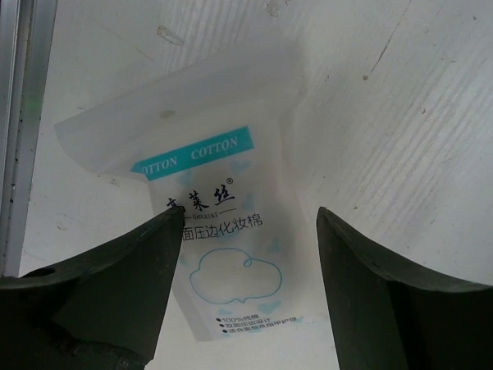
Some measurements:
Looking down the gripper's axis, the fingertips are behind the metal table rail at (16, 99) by 67 mm.
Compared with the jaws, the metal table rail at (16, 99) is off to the left.
